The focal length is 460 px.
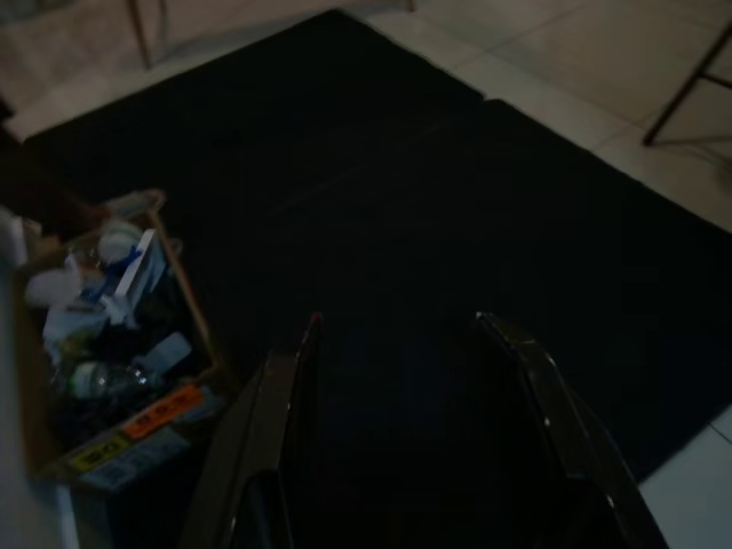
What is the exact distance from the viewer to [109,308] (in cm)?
71.6

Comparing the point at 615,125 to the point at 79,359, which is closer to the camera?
the point at 79,359

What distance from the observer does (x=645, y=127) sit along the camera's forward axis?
1.072 meters

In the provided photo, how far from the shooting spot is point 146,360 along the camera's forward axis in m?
0.688

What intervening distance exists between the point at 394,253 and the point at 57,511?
2.198 ft

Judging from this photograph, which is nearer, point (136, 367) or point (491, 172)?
point (136, 367)

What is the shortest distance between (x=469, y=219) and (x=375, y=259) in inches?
8.57

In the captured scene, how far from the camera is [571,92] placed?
119.2 cm

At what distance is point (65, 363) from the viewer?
28.20 inches

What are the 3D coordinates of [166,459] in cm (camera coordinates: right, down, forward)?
(-31.4, 29.2, 71.3)

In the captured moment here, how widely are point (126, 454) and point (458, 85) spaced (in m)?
1.170

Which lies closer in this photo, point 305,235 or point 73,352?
point 73,352

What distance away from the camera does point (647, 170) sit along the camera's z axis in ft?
3.228

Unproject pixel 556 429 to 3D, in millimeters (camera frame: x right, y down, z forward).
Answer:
(30, 25, 72)

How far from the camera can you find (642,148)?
1031 millimetres

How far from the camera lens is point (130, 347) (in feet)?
2.375

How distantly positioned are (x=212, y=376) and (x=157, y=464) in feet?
0.673

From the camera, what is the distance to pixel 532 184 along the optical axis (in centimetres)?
99.4

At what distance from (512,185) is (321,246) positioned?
43.9 cm

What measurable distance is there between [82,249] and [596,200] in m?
1.007

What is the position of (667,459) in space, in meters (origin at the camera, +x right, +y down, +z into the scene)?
(0.424, 0.260, 0.636)
